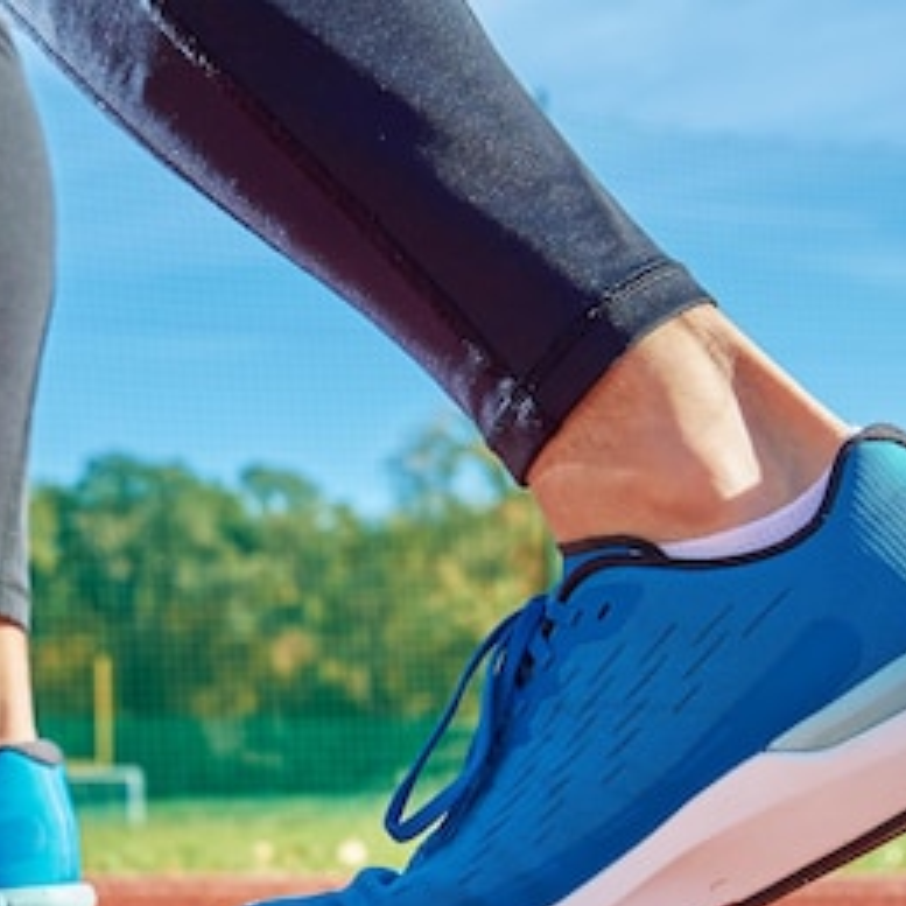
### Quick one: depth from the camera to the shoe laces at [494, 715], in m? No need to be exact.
0.95m

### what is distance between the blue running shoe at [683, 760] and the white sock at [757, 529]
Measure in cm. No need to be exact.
7cm

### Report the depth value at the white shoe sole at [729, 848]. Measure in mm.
883mm

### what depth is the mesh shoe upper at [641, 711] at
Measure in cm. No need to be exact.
90cm

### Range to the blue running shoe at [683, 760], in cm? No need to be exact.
88cm

